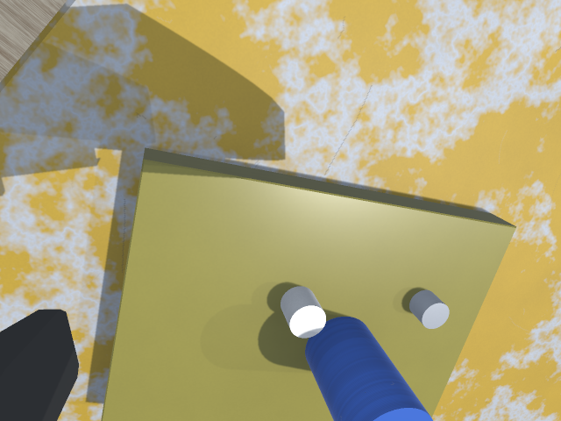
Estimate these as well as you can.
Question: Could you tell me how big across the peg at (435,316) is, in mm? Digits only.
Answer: 12

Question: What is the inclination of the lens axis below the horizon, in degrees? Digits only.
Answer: 65

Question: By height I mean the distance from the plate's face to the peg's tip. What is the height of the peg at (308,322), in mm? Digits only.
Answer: 13

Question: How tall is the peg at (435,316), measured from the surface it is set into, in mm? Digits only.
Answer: 10

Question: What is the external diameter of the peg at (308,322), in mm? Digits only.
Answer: 14

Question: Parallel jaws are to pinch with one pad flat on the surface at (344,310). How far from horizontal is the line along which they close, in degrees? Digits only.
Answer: 90

